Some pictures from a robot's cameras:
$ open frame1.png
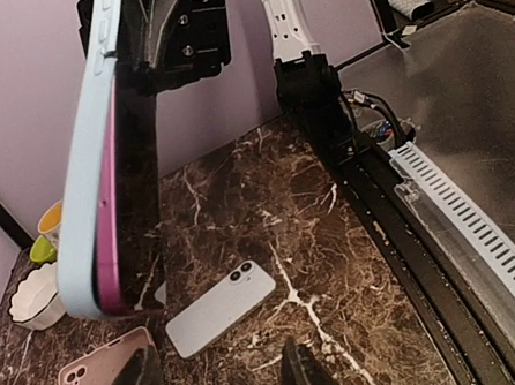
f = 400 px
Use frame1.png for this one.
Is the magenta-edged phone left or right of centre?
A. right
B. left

B

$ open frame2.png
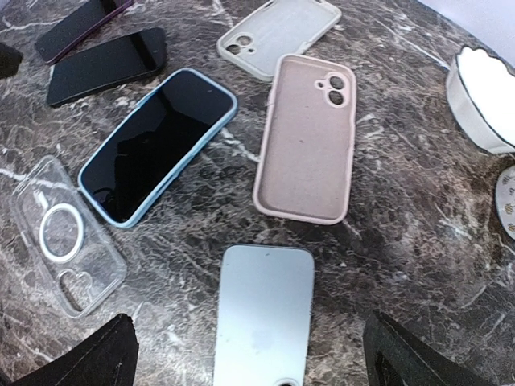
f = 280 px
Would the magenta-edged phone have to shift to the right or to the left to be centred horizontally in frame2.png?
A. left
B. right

B

